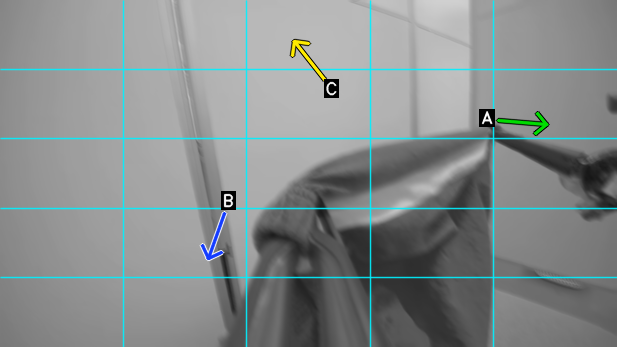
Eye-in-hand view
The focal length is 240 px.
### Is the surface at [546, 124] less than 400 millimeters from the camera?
no

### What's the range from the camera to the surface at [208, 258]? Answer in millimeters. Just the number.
634

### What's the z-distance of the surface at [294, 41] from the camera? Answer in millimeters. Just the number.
739

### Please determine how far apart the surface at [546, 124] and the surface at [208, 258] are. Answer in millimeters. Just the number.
1296

